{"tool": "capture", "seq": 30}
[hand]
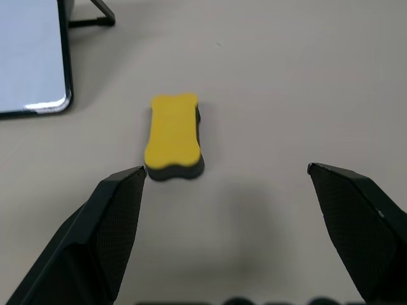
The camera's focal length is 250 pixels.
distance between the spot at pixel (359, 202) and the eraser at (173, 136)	12.1 cm
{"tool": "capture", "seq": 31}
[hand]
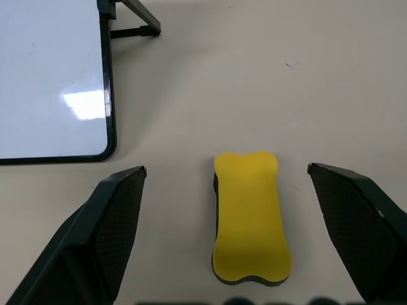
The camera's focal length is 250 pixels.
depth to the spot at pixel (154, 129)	18.4 cm
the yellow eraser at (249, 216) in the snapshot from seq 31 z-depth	12.7 cm
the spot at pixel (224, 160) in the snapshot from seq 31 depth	14.6 cm
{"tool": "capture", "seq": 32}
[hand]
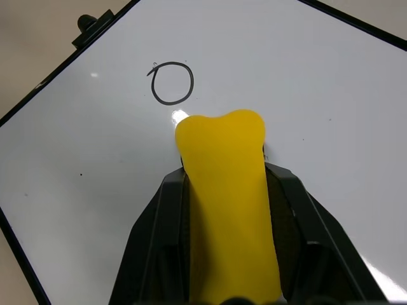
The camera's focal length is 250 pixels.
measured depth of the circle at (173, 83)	13.5 cm
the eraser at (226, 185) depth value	8.8 cm
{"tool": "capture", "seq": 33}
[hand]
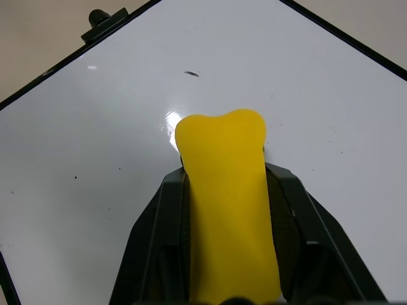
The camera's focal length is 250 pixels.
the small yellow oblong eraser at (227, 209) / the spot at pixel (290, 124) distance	5.6 cm
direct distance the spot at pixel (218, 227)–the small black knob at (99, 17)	14.0 cm
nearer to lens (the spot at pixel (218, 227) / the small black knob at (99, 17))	The spot at pixel (218, 227)
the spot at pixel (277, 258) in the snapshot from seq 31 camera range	11.5 cm
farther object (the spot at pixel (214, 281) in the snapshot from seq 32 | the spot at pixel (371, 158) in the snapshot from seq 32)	The spot at pixel (371, 158) in the snapshot from seq 32
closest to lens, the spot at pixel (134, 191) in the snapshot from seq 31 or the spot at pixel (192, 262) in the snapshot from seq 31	The spot at pixel (134, 191) in the snapshot from seq 31
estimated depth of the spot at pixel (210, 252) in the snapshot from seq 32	8.4 cm
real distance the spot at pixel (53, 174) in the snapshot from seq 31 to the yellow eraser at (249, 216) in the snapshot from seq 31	13.9 cm
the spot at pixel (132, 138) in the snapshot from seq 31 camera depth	18.3 cm
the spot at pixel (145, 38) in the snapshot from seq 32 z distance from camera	14.8 cm
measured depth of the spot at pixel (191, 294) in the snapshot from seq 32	8.0 cm
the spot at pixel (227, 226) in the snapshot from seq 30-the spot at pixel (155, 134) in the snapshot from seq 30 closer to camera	The spot at pixel (227, 226) in the snapshot from seq 30
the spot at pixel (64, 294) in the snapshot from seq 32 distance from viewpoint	11.1 cm
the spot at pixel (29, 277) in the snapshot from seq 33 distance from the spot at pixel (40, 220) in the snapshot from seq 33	2.4 cm
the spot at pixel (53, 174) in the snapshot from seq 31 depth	17.7 cm
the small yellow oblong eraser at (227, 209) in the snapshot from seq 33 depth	8.5 cm
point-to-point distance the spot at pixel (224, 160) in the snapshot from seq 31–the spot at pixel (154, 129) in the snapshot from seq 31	6.4 cm
